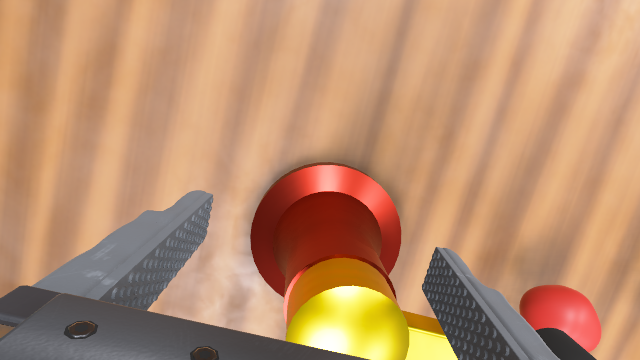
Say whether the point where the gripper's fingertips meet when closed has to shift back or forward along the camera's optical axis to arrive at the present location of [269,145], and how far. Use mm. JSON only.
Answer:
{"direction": "forward", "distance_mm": 107}

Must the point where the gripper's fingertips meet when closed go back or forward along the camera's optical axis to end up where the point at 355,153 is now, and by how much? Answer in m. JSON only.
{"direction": "forward", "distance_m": 0.113}

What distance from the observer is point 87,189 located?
29.0 cm

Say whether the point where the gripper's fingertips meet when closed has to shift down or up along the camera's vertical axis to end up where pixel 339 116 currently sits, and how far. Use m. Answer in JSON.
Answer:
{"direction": "up", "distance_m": 0.080}

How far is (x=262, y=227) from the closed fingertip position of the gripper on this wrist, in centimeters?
10.9

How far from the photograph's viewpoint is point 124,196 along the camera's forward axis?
0.292 metres

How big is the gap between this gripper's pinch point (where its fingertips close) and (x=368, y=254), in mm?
33

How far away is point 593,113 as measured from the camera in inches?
11.81

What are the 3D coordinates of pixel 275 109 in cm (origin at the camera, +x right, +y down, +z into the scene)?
(-3.4, -5.4, 28.5)

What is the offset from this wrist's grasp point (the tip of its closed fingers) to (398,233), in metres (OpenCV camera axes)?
(0.062, 0.012, 0.110)

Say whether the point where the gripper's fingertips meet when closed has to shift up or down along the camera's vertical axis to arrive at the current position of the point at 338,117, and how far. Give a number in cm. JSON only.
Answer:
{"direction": "up", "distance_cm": 8.0}

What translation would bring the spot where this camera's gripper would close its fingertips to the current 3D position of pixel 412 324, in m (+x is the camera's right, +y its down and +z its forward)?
(0.044, 0.038, -0.006)

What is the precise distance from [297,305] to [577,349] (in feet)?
0.474

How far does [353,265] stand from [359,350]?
1.53 inches

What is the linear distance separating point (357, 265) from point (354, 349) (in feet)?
0.128

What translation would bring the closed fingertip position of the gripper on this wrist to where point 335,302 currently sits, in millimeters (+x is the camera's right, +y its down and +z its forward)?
(6, 22, -25)

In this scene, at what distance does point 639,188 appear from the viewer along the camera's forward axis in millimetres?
315

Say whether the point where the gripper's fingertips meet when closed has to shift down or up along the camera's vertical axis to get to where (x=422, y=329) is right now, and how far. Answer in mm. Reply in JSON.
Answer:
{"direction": "down", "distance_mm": 40}

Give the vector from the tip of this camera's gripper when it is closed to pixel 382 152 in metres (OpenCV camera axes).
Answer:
(0.050, -0.053, 0.114)

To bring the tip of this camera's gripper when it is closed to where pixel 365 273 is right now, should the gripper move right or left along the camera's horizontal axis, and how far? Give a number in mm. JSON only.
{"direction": "right", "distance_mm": 21}
